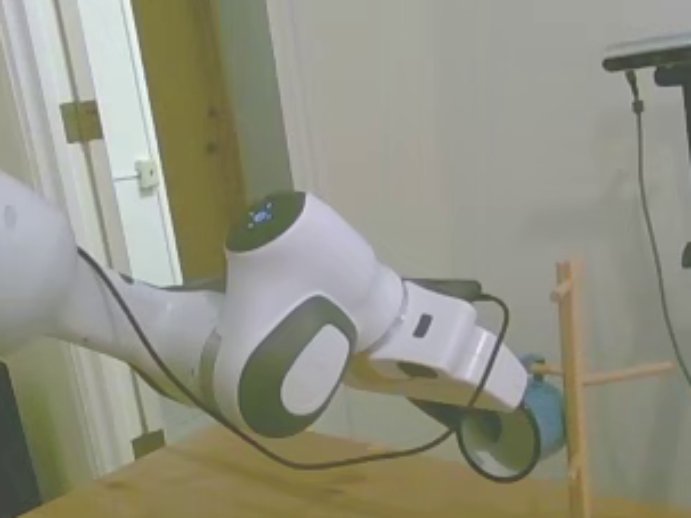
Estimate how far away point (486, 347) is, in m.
0.715
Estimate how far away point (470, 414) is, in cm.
81.5
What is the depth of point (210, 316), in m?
0.680
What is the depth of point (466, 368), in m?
0.707
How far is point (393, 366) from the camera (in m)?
0.714
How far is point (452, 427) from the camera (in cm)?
87.3
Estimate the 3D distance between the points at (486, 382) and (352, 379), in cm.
17.5
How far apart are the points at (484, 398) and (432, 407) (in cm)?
11.1
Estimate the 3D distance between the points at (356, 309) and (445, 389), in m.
0.131
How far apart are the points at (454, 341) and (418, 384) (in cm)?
9.7
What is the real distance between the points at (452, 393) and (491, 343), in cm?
7.0
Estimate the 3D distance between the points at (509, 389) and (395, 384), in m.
0.119
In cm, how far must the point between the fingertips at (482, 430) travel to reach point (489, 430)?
4.2
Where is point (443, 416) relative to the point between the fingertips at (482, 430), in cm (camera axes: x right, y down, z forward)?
-3.9, -1.5, -1.5
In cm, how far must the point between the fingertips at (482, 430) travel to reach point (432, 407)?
6.4
